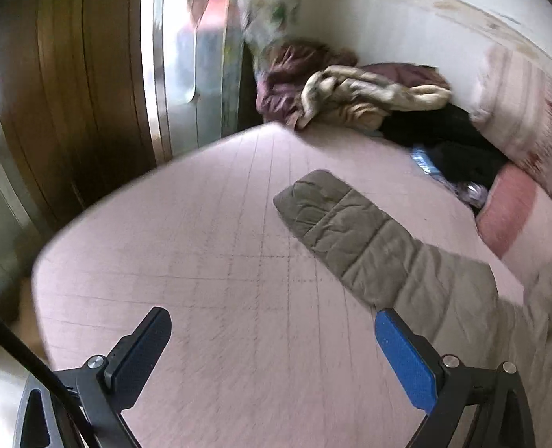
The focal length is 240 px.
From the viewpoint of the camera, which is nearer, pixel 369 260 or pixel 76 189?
pixel 369 260

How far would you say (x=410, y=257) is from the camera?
0.304m

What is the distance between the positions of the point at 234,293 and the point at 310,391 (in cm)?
13.7

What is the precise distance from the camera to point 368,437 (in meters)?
0.162

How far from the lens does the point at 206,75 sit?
68.1cm

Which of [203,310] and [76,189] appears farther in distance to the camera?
[76,189]

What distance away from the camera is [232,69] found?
0.728m

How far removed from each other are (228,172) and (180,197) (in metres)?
0.100

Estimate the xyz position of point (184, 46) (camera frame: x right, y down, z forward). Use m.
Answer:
(-0.274, -0.549, 0.552)

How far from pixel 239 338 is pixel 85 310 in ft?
0.641

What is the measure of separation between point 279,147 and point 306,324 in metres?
0.366

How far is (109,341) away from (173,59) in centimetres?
74.4

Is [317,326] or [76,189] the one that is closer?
[317,326]

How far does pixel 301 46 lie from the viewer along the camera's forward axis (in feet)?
2.077

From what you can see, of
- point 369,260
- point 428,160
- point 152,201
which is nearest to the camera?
point 369,260

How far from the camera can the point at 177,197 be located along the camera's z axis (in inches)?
14.09

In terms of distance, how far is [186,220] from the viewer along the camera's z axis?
1.074 ft

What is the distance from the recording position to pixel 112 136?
563mm

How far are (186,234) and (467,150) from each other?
2.334 ft

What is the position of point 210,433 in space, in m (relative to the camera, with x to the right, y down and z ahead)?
(-0.060, 0.192, 0.155)

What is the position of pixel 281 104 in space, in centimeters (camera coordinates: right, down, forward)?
(1.4, -27.8, 51.4)

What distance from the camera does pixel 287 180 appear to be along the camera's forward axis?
420mm

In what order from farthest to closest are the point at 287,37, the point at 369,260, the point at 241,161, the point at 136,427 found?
the point at 287,37, the point at 241,161, the point at 369,260, the point at 136,427
